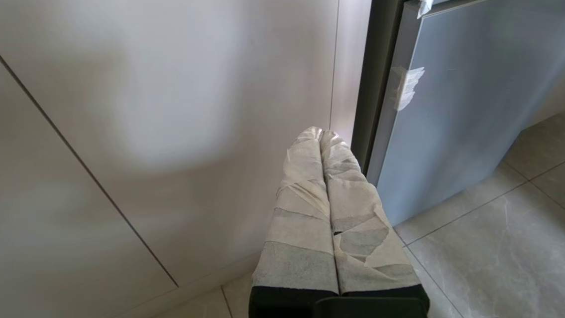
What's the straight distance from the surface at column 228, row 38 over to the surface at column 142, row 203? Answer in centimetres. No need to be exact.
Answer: 37 cm
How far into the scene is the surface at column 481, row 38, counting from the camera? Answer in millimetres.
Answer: 641 mm
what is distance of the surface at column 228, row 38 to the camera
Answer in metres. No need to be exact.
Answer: 0.50 m
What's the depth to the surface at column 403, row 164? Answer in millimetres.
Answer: 851 mm
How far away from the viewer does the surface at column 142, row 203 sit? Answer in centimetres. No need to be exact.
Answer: 66 cm
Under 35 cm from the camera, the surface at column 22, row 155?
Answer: no
